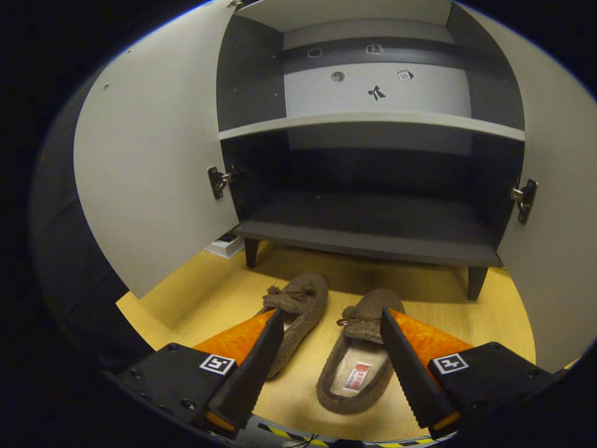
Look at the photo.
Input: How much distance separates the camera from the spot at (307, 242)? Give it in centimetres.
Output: roughly 29.9 cm
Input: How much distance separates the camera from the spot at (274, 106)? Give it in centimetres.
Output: roughly 45.0 cm
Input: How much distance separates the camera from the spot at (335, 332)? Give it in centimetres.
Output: roughly 26.4 cm
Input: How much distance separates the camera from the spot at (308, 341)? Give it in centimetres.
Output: roughly 25.8 cm
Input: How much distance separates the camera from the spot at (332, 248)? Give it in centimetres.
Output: roughly 28.4 cm
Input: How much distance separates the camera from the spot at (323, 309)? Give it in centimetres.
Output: roughly 28.6 cm
